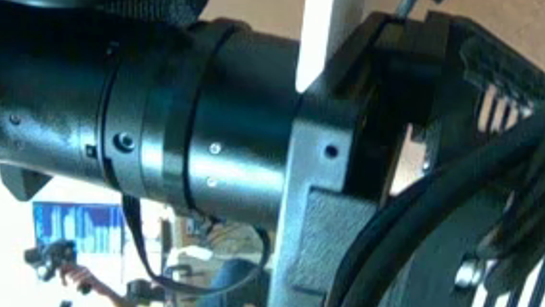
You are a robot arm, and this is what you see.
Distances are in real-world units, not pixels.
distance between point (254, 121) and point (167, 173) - 2.7 cm
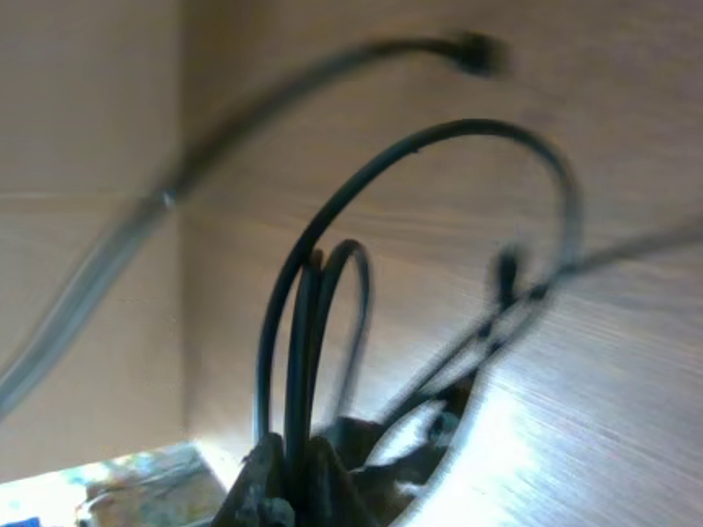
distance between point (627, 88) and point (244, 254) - 42.7 cm
